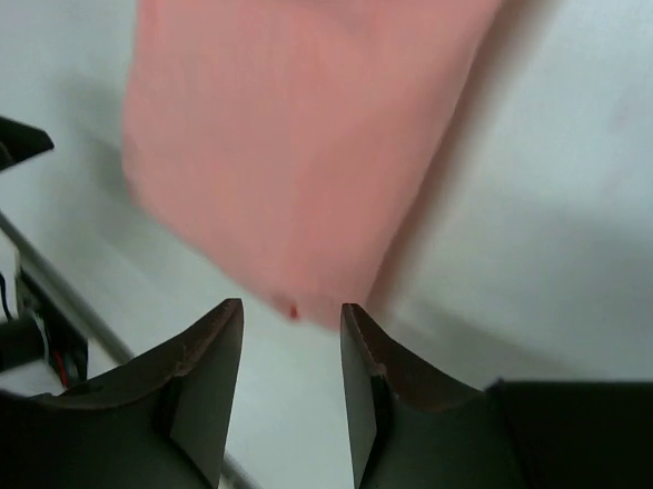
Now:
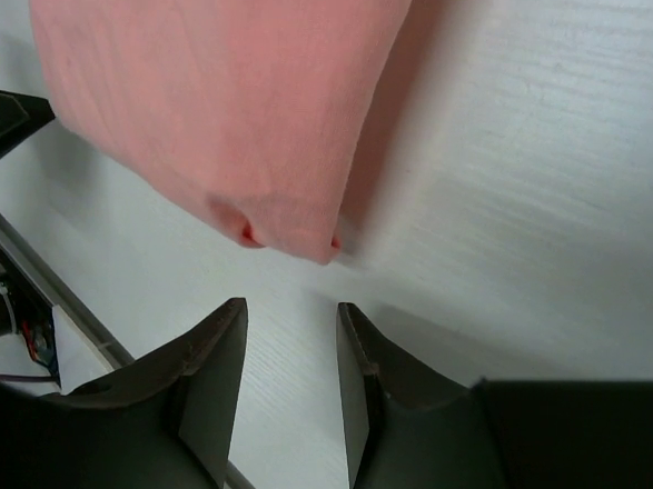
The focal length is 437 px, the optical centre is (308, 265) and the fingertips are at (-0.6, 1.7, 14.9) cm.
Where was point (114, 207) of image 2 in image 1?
[167, 267]
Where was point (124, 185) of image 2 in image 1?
[179, 252]
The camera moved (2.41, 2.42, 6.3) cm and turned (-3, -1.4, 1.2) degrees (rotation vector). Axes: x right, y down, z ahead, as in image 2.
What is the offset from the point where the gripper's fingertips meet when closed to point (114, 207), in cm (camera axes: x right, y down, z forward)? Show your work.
Same point in image 1: (167, 267)
Lens distortion: small
With the camera's turn undone = (167, 267) rotated by (3, 1.4, -1.2) degrees = (178, 247)
Shift in x = 178 - 114 = 64 px
Pixels from centre = 178 - 308 = -130 px
Depth = (focal length · move right - pixels from centre · move ahead) / shift = (437 · 2.41 - (-130) · 6.3) / 64 = (1053.17 - (-819)) / 64 = 1872.17 / 64 = 29.3 cm
Right of the camera = (x - centre x) · depth / focal length = (114 - 308) · 29.3 / 437 = -13.0 cm
Down from the camera = (y - centre y) · depth / focal length = (207 - 265) · 29.3 / 437 = -3.9 cm
From the fingertips = (right, down, depth) - fingertips = (-13.0, -3.9, 29.3) - (-0.6, 1.7, 14.9) = (-12.4, -5.6, 14.4) cm
If I closed now, would that point be between the fingertips? no
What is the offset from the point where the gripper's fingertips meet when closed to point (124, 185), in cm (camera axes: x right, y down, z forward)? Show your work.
Same point in image 1: (179, 252)
Lens distortion: small
With the camera's turn undone = (179, 252) rotated by (3, 1.4, -1.2) degrees = (190, 232)
Shift in x = 190 - 124 = 66 px
Pixels from centre = 190 - 308 = -118 px
Depth = (focal length · move right - pixels from centre · move ahead) / shift = (437 · 2.41 - (-118) · 6.3) / 66 = (1053.17 - (-743.4)) / 66 = 1796.57 / 66 = 27.2 cm
Right of the camera = (x - centre x) · depth / focal length = (124 - 308) · 27.2 / 437 = -11.5 cm
Down from the camera = (y - centre y) · depth / focal length = (185 - 265) · 27.2 / 437 = -5.0 cm
From the fingertips = (right, down, depth) - fingertips = (-11.5, -5.0, 27.2) - (-0.6, 1.7, 14.9) = (-10.9, -6.7, 12.3) cm
If I closed now, would that point be between the fingertips? no
